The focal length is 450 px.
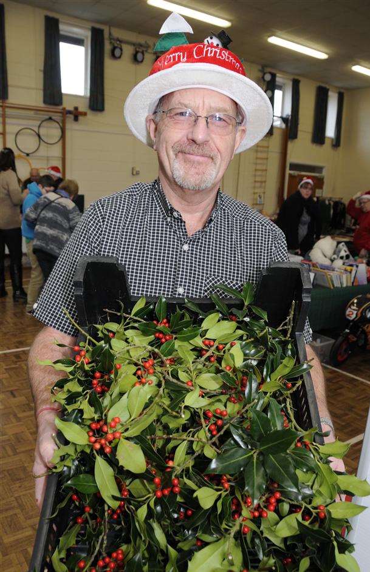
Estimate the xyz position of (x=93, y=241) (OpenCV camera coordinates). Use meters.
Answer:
(-0.27, -0.13, 1.31)

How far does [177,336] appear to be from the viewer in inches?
32.7

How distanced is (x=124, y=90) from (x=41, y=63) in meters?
1.77

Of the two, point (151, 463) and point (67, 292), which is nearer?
point (151, 463)

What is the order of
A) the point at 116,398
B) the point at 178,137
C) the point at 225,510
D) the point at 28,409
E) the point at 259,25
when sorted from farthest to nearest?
the point at 259,25 > the point at 28,409 > the point at 178,137 > the point at 116,398 > the point at 225,510

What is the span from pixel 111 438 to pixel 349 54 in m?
11.2

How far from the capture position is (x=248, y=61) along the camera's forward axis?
422 inches

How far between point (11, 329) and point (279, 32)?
7.58m

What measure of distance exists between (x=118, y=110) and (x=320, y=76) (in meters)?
6.00

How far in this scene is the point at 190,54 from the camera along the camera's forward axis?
4.00 feet

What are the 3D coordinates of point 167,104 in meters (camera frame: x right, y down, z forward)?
(-0.05, -0.53, 1.30)

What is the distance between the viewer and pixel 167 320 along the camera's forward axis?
1011 mm

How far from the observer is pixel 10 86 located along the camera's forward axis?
765cm

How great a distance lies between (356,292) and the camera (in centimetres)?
443

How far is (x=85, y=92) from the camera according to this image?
28.6 ft

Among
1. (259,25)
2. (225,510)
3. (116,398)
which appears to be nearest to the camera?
(225,510)

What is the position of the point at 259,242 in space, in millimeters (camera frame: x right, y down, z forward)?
(234, -137, 1410)

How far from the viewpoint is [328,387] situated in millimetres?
3777

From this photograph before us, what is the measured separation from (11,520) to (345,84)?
13.7 m

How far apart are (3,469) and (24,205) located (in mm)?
3741

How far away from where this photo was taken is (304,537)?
62cm

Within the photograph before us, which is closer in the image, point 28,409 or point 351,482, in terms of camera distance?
point 351,482

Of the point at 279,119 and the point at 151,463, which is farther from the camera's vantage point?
the point at 279,119
